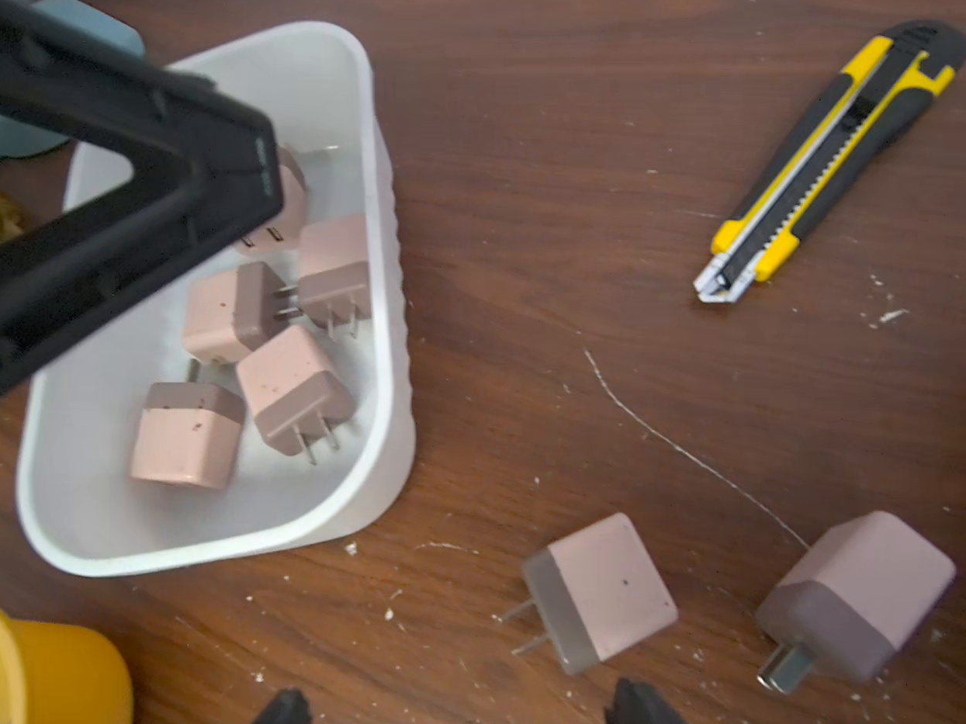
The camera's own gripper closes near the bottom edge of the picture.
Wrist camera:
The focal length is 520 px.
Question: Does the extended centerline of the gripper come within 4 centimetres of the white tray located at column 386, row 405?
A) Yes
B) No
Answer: A

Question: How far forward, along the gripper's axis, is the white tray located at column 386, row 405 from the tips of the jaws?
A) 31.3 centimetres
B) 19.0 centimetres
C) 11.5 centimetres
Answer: C

